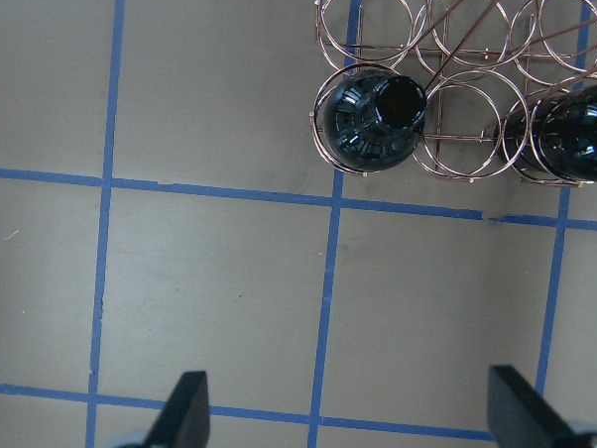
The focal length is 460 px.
(1) Could you tell me the side and height adjustment to line the gripper up with the wine bottle @ (375,110), in inches?
Solution: right 0.8 inches; up 4.0 inches
(2) Along the approach axis only, how far from the fingertips to the wine bottle @ (375,110), in inches?
Solution: 3.0 inches
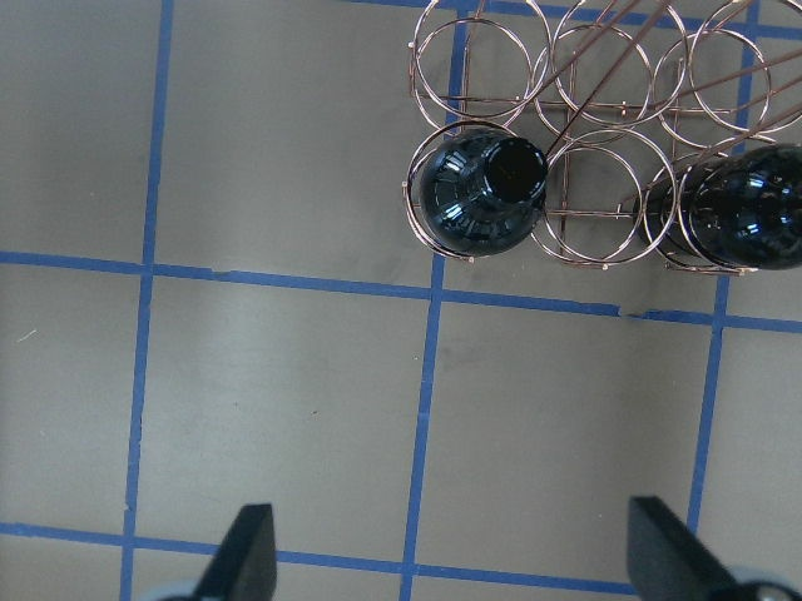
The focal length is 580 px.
(3) Could you tell me the side and height adjustment to line the gripper up with the wine bottle @ (483,180), in inches?
Solution: right 0.8 inches; up 3.9 inches
(4) Along the approach axis only, how far from the fingertips to the wine bottle @ (483,180), in inches?
Solution: 3.2 inches
